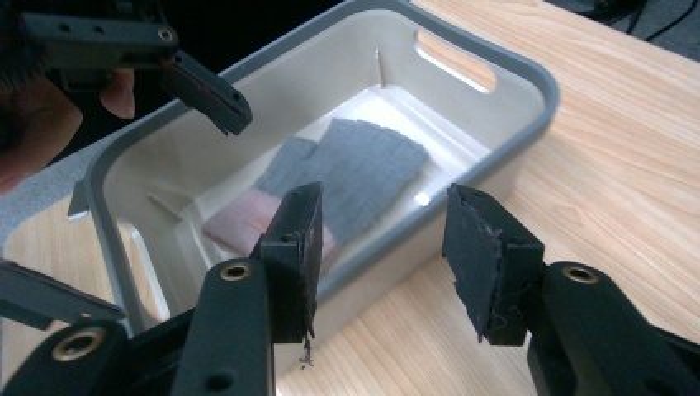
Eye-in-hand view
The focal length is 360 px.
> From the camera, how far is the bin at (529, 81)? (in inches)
8.6 in.
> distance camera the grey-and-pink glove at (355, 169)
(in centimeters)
30.5 cm.
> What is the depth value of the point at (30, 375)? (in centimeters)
5.0 cm.
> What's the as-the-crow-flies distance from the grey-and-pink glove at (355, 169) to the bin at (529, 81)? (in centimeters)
14.4 cm.
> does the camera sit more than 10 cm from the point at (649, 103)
Yes.
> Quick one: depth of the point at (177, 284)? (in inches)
9.7 in.
